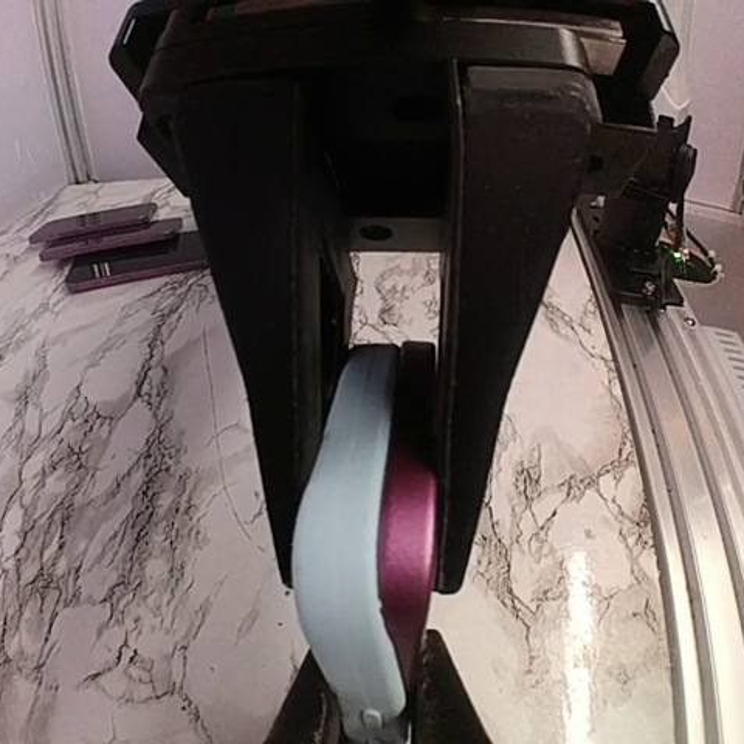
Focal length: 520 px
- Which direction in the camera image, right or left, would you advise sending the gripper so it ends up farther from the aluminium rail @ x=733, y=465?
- left
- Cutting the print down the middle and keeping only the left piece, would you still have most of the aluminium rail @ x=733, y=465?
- no
